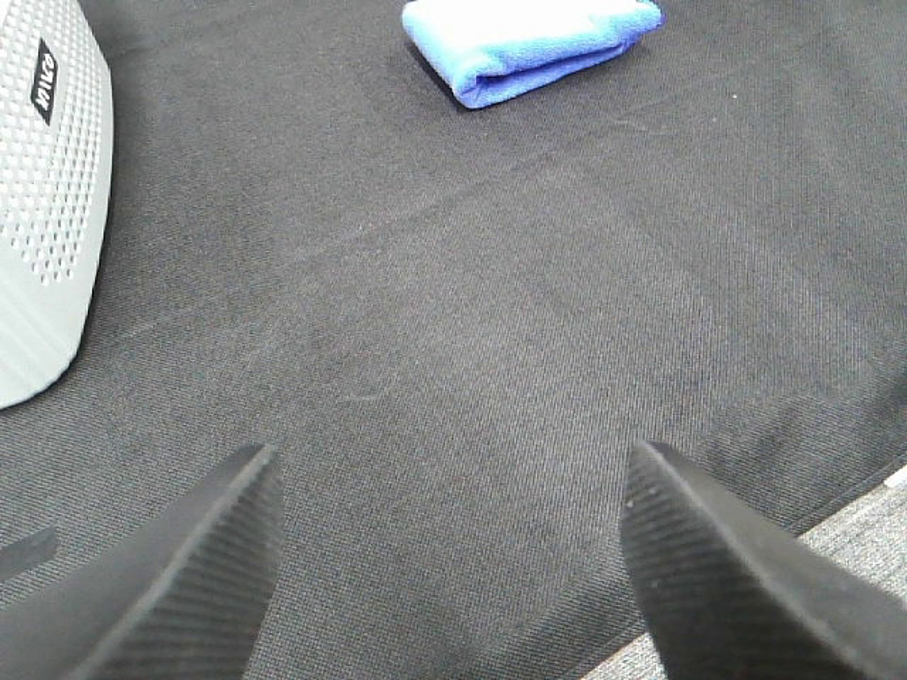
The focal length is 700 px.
Prompt: displacement to the towel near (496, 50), fingertip origin, gripper axes
(Unit: millimetres) Use signs: + is right and up and forward.
Response: [+38, +67, +415]

